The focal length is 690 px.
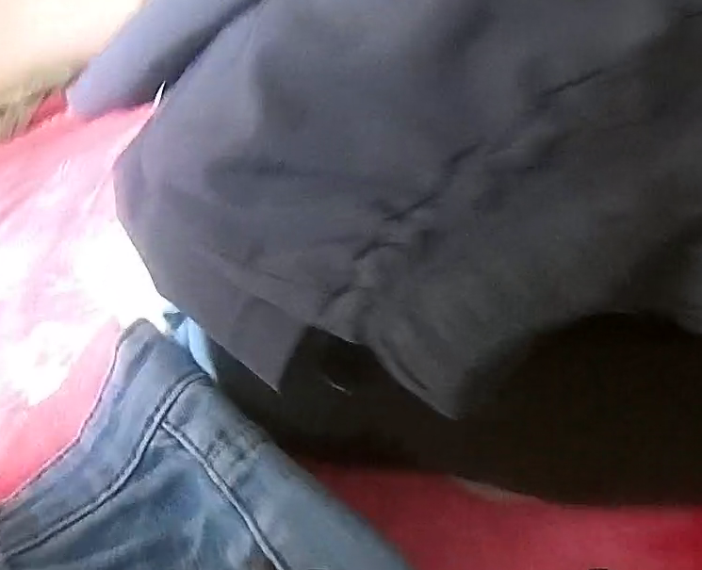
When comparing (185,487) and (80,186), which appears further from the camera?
(80,186)

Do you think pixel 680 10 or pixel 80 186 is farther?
pixel 80 186

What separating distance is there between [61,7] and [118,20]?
78 millimetres

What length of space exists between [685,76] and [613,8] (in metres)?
0.022

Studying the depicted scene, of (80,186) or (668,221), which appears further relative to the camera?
(80,186)

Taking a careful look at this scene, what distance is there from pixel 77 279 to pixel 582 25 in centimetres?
36.1

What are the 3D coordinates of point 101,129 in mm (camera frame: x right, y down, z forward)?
(-249, -160, 660)

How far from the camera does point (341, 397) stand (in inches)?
8.41

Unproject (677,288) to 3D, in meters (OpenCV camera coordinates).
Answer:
(0.079, -0.001, 0.160)

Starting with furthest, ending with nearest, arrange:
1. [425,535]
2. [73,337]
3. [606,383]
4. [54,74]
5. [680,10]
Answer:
[54,74] → [73,337] → [425,535] → [606,383] → [680,10]

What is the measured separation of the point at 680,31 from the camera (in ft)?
0.451

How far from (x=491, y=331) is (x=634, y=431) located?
0.071m

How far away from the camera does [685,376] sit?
0.191 m

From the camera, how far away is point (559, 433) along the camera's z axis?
0.205 metres

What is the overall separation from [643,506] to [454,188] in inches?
5.41

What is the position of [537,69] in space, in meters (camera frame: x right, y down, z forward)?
(0.040, -0.050, 0.151)

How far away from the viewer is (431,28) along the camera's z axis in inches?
6.52

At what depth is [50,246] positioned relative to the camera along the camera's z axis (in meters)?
0.474

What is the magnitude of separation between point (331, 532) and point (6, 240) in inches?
16.39

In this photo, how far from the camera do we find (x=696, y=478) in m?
0.203

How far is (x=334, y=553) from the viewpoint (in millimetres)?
199

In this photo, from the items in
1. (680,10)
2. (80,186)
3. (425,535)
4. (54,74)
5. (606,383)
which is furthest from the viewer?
(54,74)

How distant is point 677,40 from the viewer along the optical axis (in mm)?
138
